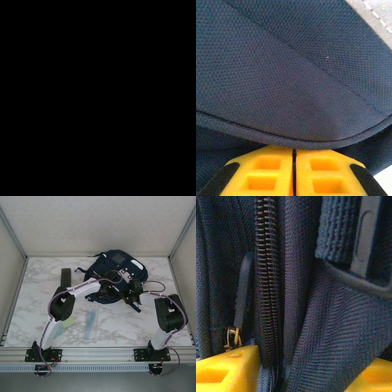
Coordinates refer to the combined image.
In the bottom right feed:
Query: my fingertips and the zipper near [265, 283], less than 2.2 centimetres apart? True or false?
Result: false
